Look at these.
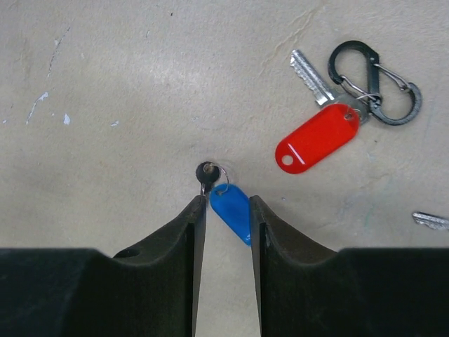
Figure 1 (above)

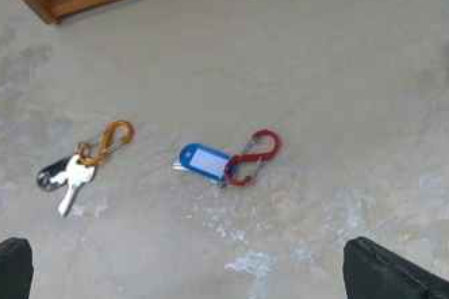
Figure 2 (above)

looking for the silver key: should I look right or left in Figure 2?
left
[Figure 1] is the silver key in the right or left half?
right
